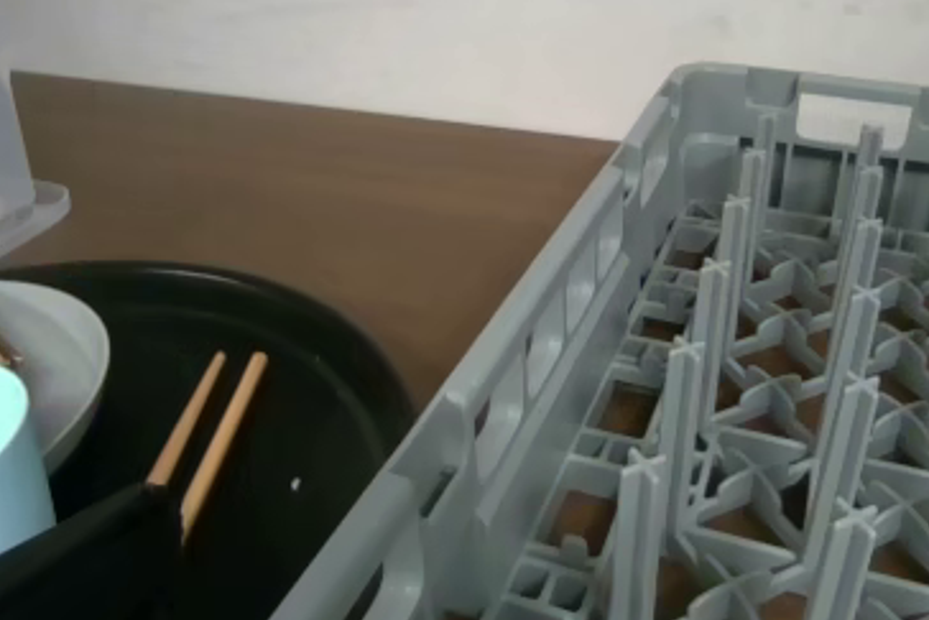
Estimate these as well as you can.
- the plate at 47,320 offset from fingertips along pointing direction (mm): 254
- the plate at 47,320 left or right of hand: left
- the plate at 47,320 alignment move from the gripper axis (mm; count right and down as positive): -245, 125
